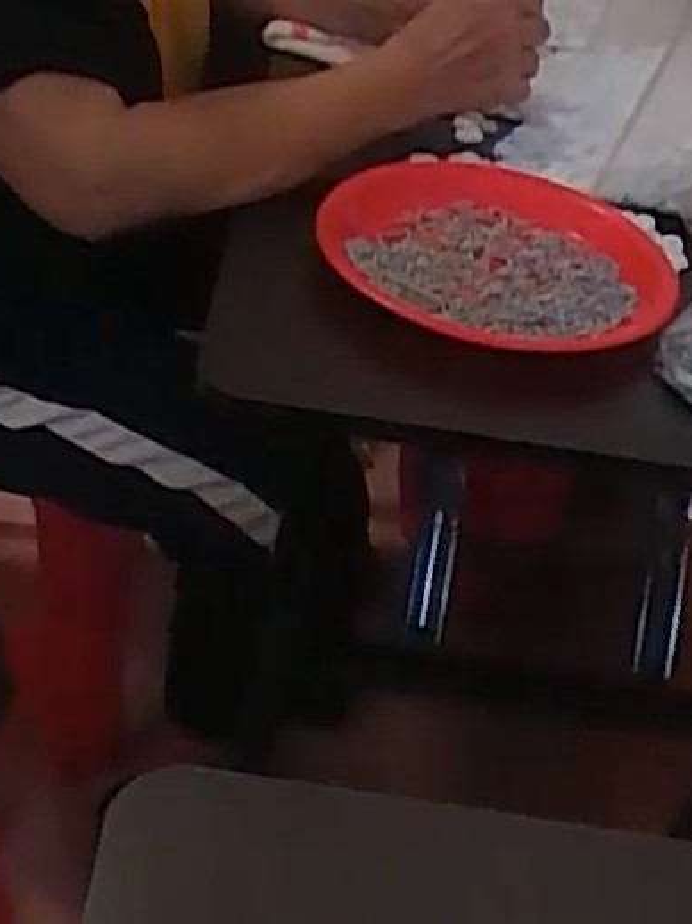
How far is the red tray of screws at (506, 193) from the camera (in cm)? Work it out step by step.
Edge pixels: (319, 208), (678, 303)
Physical size ~ 25.3 cm
Size in pixels = sqrt((678 - 319)**2 + (303 - 208)**2) = 371 px
Focal length ~ 1190 px
Distance from the camera = focal length * physical size / size in pixels = 1190 * 25.3 / 371 = 81.2 cm
